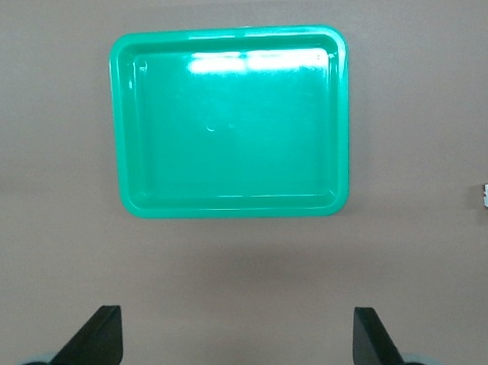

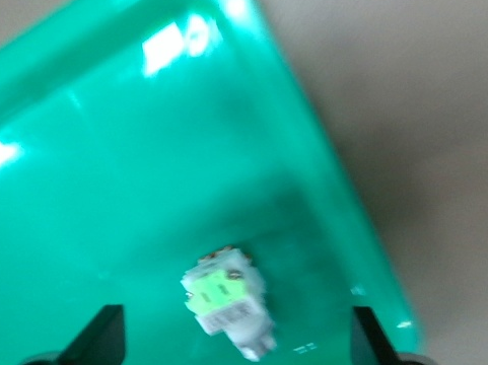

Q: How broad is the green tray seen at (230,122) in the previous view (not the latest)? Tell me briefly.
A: About 33.1 centimeters, judging by the image.
